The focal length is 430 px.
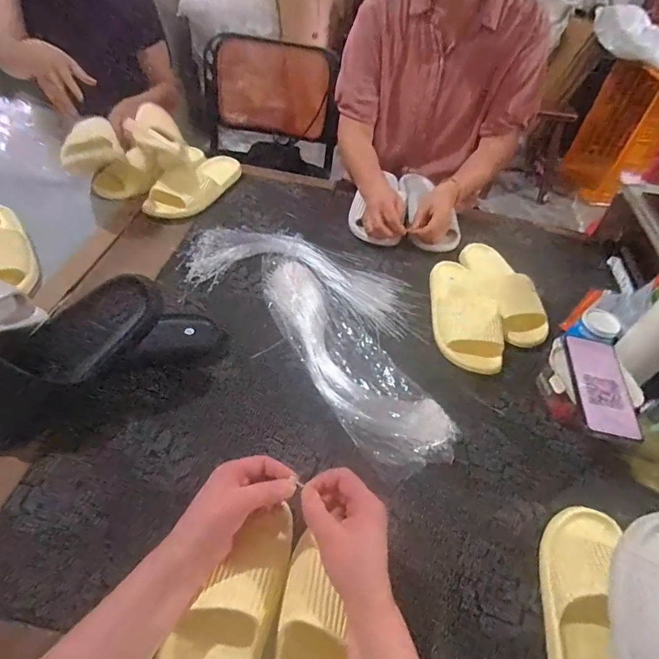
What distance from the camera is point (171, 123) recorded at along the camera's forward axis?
0.891 metres

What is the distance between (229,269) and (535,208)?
7.340ft

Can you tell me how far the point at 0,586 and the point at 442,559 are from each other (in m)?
0.461

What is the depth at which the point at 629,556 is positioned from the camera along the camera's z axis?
1.352ft

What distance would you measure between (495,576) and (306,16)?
2694 millimetres

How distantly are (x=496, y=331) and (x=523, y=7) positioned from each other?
2.240 ft

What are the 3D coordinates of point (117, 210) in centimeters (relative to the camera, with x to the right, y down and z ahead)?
(-41.1, -23.1, 83.7)

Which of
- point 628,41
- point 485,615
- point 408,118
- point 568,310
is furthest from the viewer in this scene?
point 628,41

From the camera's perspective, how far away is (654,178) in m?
1.035

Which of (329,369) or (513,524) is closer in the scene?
(513,524)

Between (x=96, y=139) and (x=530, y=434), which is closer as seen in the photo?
(x=530, y=434)

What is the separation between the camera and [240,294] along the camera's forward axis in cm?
73.9

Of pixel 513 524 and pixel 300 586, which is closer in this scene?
pixel 300 586

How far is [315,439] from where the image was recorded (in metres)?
0.572

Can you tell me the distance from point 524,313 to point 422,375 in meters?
0.228

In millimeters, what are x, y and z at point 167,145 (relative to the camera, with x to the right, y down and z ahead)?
(-332, -378, 885)

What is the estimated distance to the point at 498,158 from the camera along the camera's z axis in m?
0.950

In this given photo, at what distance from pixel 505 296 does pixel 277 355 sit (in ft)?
1.333

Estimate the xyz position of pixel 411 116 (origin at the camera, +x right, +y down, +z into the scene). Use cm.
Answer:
(18.8, -49.0, 99.4)

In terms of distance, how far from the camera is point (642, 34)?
2121mm

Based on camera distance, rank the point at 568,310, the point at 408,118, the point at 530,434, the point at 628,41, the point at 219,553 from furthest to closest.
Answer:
the point at 628,41
the point at 408,118
the point at 568,310
the point at 530,434
the point at 219,553

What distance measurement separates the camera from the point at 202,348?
630 mm

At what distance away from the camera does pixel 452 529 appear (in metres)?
0.511
